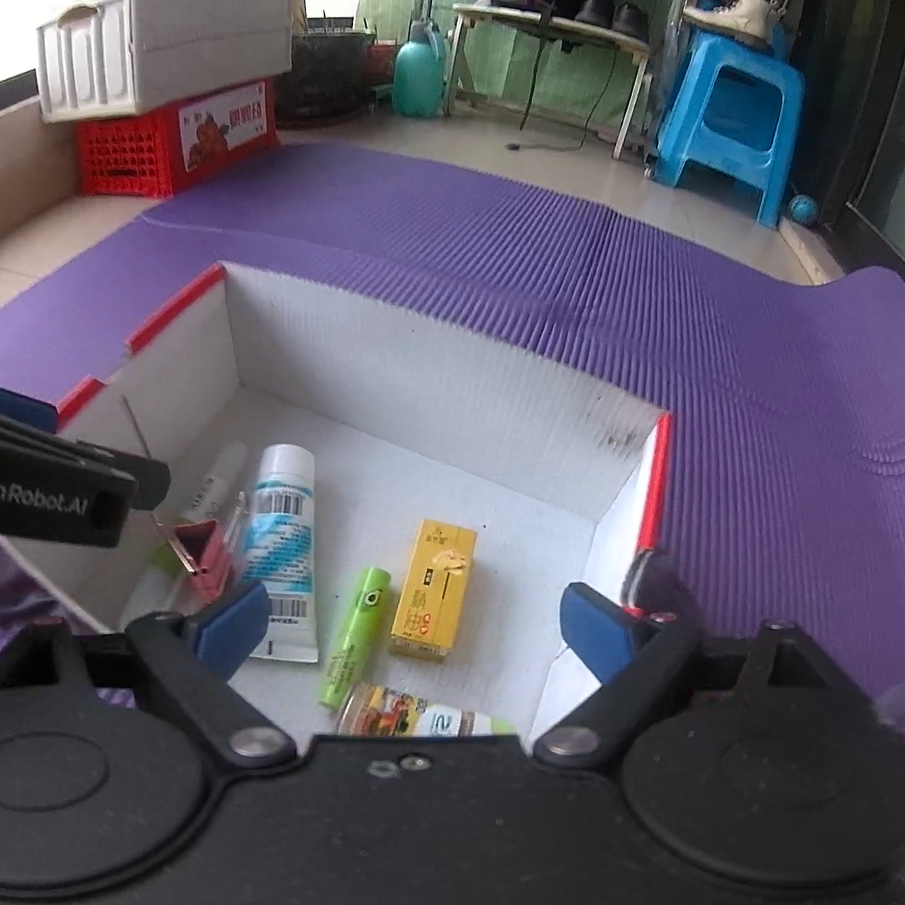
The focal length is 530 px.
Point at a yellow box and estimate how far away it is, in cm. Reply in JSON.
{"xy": [430, 603], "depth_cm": 25.8}
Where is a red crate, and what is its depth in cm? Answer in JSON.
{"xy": [157, 153], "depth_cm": 64.7}
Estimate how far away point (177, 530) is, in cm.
24.9
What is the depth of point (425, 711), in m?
0.21
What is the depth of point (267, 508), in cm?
28.5
